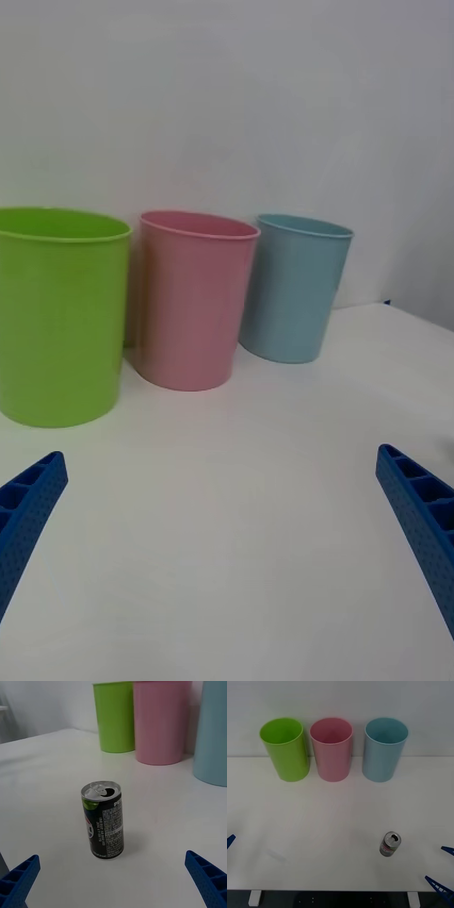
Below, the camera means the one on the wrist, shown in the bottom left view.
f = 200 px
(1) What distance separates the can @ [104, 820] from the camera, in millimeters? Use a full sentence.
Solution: In this image, the depth of the can @ [104, 820] is roughly 247 millimeters.
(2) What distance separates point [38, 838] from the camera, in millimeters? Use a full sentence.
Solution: In this image, the depth of point [38, 838] is roughly 334 millimeters.
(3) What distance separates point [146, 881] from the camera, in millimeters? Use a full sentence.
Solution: In this image, the depth of point [146, 881] is roughly 246 millimeters.
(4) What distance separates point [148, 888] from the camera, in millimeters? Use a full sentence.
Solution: In this image, the depth of point [148, 888] is roughly 238 millimeters.
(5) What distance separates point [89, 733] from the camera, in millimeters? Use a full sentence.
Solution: In this image, the depth of point [89, 733] is roughly 1034 millimeters.
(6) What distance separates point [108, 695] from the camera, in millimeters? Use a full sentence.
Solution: In this image, the depth of point [108, 695] is roughly 624 millimeters.
